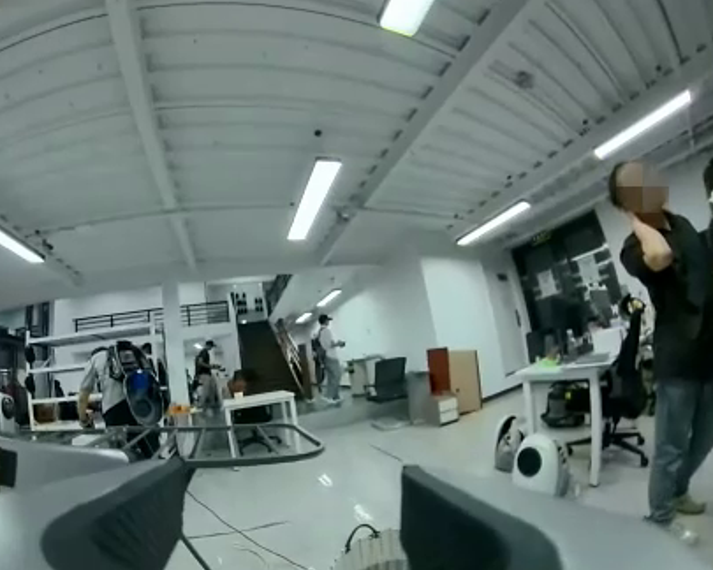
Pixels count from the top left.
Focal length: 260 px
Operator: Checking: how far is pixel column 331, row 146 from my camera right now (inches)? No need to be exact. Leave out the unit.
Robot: 92
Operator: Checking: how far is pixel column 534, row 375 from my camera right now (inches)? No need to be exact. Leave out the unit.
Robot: 66
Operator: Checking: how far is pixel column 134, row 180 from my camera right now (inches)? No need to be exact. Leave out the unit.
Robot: 73
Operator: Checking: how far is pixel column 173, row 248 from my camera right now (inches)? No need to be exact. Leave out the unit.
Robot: 123
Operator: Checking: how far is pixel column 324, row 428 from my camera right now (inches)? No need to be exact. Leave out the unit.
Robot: 147
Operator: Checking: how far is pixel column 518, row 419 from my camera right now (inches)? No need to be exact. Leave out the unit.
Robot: 71
